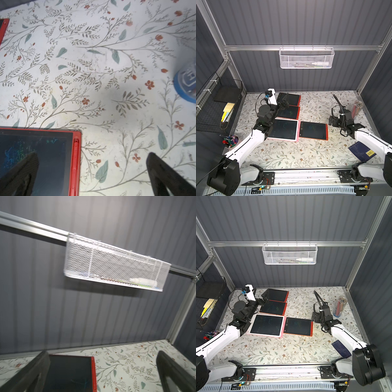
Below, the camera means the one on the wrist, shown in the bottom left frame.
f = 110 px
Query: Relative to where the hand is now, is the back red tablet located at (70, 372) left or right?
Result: left
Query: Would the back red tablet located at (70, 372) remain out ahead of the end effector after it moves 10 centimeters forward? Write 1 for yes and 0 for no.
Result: 1
